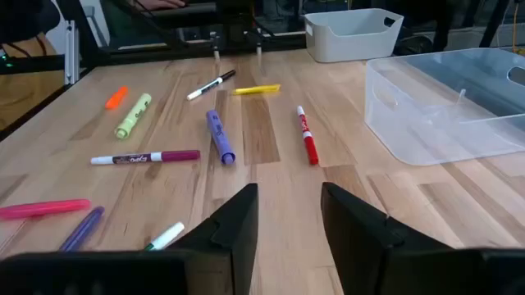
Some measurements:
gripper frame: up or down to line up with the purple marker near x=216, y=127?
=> down
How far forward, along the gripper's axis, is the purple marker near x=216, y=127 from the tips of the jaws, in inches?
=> 10 inches
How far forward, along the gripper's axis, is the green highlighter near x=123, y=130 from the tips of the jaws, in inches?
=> 10 inches
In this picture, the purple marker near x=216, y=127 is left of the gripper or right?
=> left
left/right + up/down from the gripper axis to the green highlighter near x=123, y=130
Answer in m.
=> left: 0.22 meters, down: 0.05 meters
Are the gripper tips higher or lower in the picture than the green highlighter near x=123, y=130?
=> lower
